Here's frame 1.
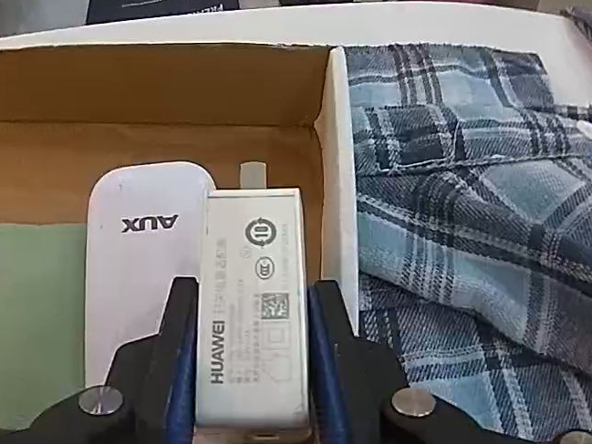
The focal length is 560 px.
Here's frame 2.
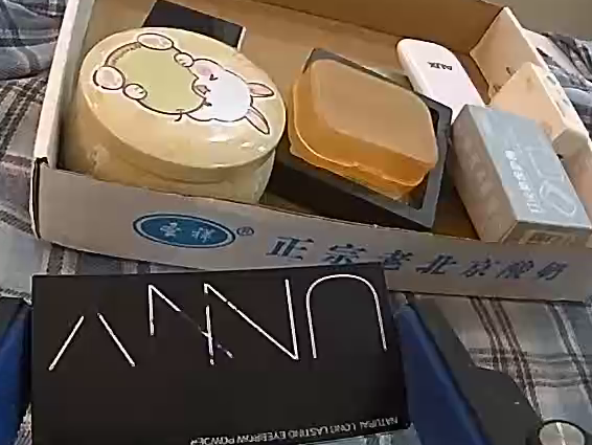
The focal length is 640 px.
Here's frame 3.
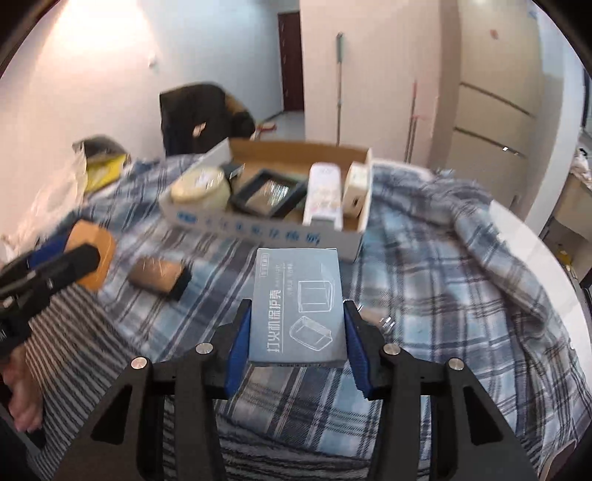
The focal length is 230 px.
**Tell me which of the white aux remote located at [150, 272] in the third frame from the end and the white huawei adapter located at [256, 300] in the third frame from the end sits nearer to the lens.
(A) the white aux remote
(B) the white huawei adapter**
B

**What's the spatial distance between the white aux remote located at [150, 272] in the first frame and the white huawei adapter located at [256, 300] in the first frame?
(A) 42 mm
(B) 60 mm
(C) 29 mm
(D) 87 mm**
B

